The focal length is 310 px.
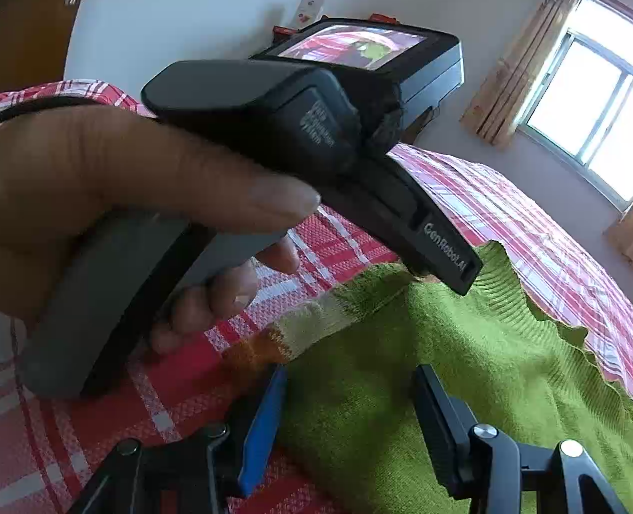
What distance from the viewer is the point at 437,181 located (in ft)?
1.470

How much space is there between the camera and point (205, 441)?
0.221ft

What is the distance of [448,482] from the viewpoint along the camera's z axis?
0.057 metres

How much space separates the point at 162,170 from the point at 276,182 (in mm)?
26

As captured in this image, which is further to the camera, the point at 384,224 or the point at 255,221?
the point at 384,224

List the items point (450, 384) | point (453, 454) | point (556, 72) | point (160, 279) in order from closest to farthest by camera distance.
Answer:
point (453, 454) → point (160, 279) → point (450, 384) → point (556, 72)

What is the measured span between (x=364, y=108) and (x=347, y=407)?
0.100 m

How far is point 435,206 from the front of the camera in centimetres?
9.9

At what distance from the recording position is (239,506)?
0.240ft

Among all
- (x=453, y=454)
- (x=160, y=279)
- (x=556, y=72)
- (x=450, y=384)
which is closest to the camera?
(x=453, y=454)

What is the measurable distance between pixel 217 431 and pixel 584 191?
7.291 feet

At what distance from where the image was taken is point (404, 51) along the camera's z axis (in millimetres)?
90

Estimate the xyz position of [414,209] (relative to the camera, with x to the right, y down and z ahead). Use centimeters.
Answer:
(3.2, -1.6, 9.6)

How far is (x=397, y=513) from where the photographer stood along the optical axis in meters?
0.073

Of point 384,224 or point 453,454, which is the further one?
point 384,224

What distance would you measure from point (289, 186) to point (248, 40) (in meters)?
1.984

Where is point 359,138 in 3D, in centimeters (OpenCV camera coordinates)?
(1.1, -3.3, 8.0)

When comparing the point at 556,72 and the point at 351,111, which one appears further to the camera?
the point at 556,72

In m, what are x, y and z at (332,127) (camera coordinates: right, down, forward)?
(0.003, -0.031, 0.068)

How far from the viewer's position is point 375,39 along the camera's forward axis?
100mm

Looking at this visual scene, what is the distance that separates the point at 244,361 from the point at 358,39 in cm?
13.7

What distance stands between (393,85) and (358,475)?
127 millimetres

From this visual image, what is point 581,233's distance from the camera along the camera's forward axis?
1429 millimetres
